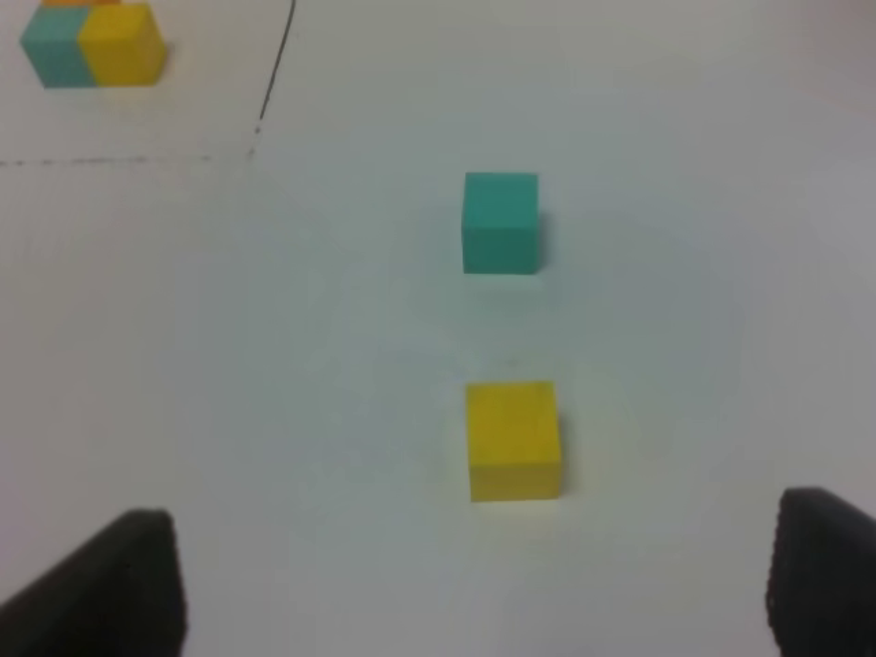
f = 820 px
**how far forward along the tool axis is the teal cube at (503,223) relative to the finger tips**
Close to 32.1 centimeters.

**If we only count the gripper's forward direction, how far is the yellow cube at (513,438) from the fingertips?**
21.2 centimeters more.

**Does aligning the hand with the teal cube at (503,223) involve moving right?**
Yes

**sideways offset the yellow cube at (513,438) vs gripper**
3.0 centimeters to the right, approximately.

